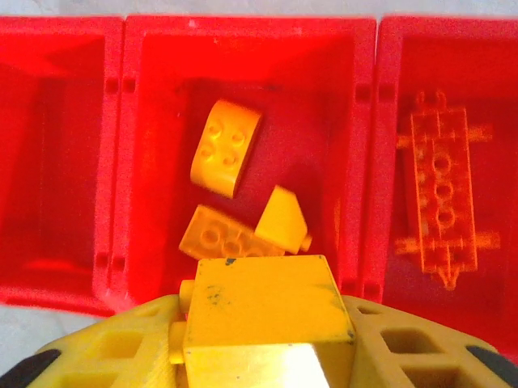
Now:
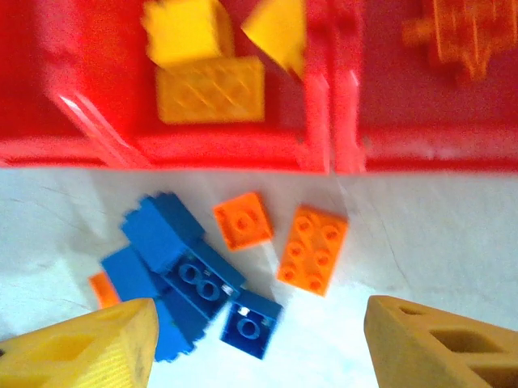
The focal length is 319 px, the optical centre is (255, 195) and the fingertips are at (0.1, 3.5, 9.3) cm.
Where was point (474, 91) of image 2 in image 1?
[446, 294]
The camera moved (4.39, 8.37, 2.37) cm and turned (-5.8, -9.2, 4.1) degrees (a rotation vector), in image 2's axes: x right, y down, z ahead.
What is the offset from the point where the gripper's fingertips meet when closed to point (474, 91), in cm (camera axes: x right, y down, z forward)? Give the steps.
In image 1: (446, 294)
Lens distortion: small
Without the rotation = (446, 294) rotated by (5.8, 9.2, -4.1) degrees = (524, 252)
Shift in y = 252 - 91 = 161 px
Pixels from centre = 252 - 195 = 57 px
Depth = (focal length * move down - pixels from centre * move ahead) / shift = (319 * 8.37 - 57 * 2.37) / 161 = (2670.03 - 135.09) / 161 = 2534.94 / 161 = 15.7 cm
Right of the camera ~ 10.9 cm
Down from the camera ~ -5.2 cm
From the fingertips = (right, down, depth) - fingertips = (10.9, -5.2, 15.7) - (0.1, 3.5, 9.3) = (10.8, -8.7, 6.4) cm
Between the fingers? no
